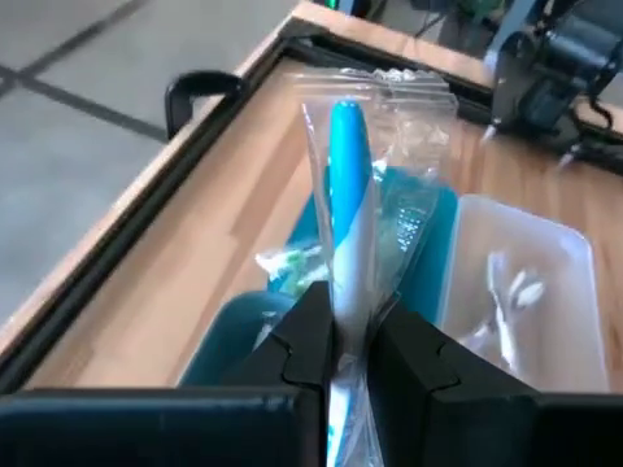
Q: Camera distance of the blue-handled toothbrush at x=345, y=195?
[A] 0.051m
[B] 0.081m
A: B
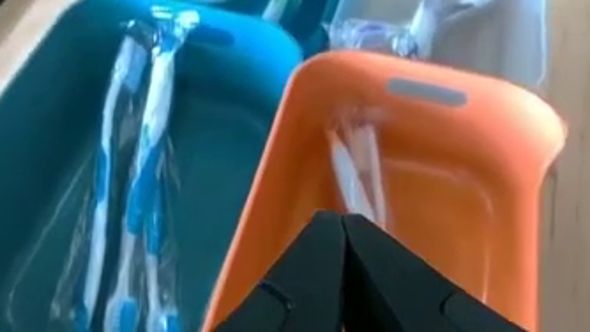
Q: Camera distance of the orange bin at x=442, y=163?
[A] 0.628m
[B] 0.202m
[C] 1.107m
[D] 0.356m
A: D
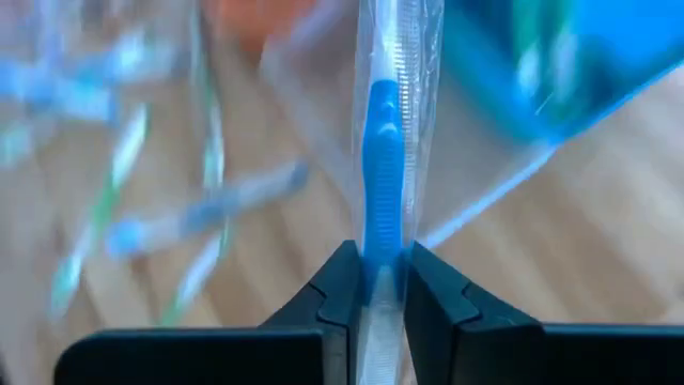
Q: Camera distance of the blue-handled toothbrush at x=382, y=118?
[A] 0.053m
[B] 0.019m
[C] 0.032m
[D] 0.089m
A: D
